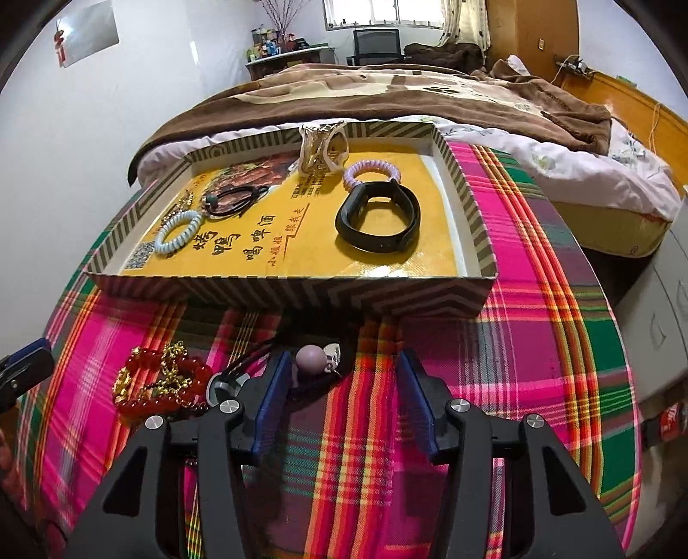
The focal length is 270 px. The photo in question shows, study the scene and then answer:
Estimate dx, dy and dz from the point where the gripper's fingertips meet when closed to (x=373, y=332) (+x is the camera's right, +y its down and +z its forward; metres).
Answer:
(0.016, -0.014, 0.009)

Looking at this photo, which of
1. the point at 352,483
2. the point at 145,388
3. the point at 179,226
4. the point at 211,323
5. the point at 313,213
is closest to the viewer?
the point at 352,483

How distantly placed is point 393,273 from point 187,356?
0.441 feet

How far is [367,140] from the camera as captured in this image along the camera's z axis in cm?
26.8

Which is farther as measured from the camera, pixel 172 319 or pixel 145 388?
pixel 172 319

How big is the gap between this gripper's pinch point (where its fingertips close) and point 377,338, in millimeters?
21

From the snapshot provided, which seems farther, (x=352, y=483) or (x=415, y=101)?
(x=415, y=101)

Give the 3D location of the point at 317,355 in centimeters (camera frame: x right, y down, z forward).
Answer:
(-1.1, 3.1, 12.1)

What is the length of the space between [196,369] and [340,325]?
0.280 ft

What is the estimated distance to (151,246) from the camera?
0.704ft

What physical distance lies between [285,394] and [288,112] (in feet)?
2.29

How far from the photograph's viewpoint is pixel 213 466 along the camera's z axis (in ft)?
0.17

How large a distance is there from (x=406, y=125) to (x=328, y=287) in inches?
9.20

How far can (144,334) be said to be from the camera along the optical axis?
0.15 metres

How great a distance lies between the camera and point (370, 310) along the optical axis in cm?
13.8

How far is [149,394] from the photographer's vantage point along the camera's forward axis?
11.3cm

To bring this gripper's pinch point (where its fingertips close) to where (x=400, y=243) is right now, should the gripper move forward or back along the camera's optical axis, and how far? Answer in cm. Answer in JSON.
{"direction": "forward", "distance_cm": 3.1}

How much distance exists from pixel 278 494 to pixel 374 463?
0.152 feet

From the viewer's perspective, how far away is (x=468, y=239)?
0.15 metres

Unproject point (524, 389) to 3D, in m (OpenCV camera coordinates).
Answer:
(0.093, 0.051, 0.105)

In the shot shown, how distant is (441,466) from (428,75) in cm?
173.6

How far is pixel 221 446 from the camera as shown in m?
0.06

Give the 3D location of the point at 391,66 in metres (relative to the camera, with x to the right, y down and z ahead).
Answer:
(0.318, -1.418, 1.217)

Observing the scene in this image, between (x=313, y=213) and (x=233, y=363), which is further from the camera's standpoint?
(x=313, y=213)

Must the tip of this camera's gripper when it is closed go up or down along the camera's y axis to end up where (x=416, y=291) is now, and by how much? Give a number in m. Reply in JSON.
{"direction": "up", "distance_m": 0.035}

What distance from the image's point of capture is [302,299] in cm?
13.5

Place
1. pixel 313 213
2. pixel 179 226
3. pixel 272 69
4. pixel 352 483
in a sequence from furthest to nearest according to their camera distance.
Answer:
1. pixel 272 69
2. pixel 179 226
3. pixel 313 213
4. pixel 352 483
